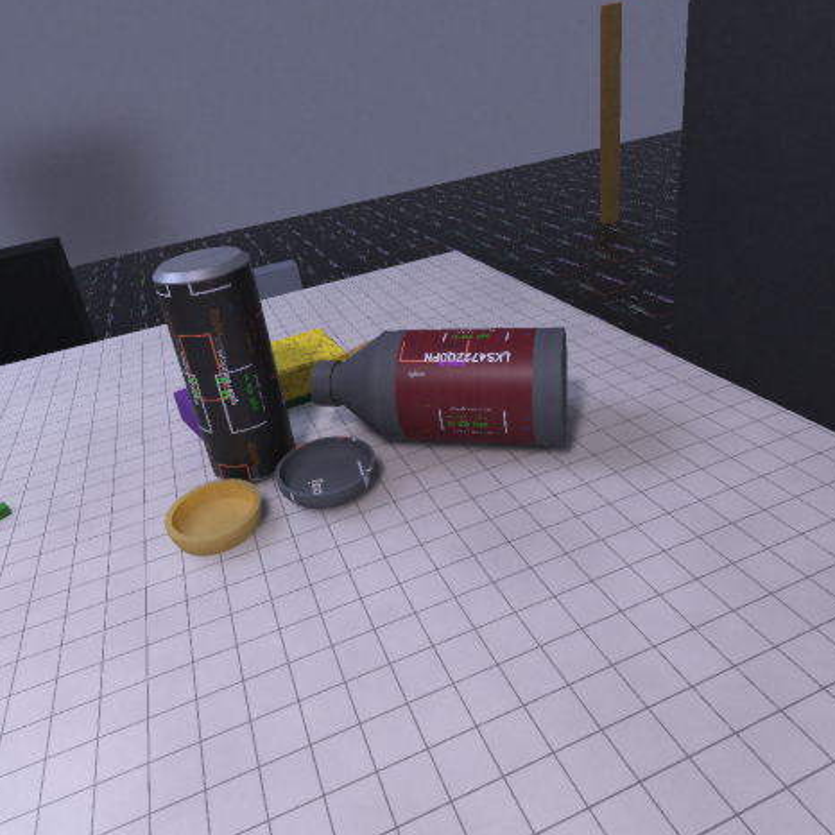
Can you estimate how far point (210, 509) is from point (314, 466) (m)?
about 0.064 meters

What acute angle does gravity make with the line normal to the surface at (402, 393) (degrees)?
about 70°

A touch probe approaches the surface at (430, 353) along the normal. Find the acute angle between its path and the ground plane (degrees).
about 61°

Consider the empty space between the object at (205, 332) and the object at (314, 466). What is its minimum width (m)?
about 0.004 meters

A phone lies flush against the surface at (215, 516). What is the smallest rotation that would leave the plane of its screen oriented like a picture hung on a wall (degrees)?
about 90°

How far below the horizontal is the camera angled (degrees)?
about 31°

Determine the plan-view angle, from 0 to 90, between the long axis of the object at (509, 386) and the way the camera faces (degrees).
about 72°

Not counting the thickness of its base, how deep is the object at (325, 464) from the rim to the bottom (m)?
about 0.011 meters

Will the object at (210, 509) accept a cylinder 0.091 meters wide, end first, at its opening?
no

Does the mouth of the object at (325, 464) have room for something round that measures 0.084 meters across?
no

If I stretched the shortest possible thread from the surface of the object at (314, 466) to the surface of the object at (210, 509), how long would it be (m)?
about 0.011 meters

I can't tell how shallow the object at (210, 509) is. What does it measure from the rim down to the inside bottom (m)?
about 0.009 meters

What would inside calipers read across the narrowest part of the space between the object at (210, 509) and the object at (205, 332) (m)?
about 0.007 meters

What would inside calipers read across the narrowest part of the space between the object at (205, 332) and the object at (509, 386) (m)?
about 0.018 meters

